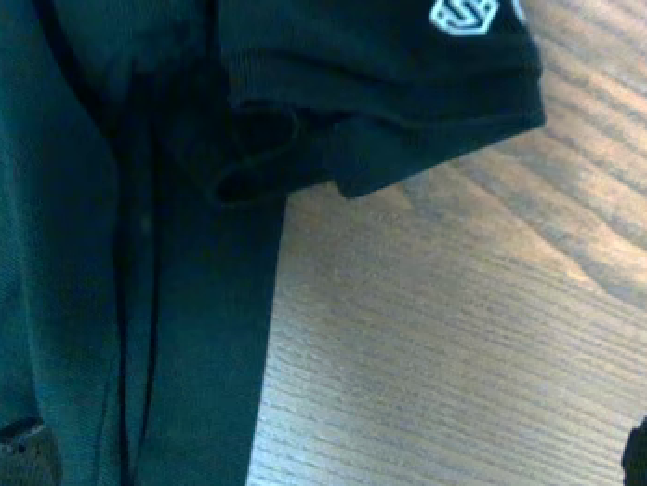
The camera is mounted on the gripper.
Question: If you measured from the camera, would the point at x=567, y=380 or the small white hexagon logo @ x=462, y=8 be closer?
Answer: It's the small white hexagon logo @ x=462, y=8.

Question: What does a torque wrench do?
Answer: It tightens a bolt or nut to a set torque.

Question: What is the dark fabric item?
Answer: A garment, likely a shirt

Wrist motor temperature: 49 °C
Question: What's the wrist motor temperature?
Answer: 49 °C

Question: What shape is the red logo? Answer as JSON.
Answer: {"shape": "hexagon", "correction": "the logo is white, not red"}

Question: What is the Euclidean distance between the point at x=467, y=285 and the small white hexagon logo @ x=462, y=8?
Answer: Close to 8.8 centimetres.

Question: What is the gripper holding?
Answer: It isn't holding anything; its fingers are wide apart.

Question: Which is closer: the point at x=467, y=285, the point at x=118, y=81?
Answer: The closer one is the point at x=118, y=81.

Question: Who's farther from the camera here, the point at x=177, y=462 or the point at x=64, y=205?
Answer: The point at x=177, y=462, by depth.

